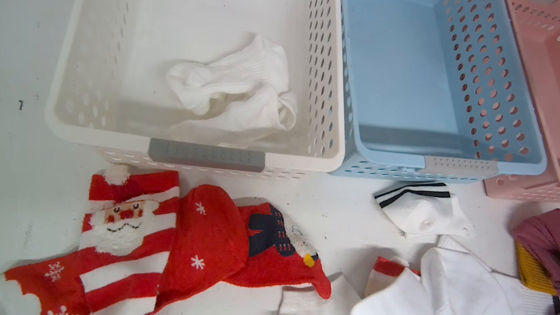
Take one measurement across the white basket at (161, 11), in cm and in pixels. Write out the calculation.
Actual span ≈ 20.9 cm
Edge pixels: (57, 66), (342, 66)
Span in the image = 342 - 57 = 285 px
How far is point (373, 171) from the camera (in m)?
0.28
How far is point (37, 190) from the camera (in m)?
0.23
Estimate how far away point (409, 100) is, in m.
0.35
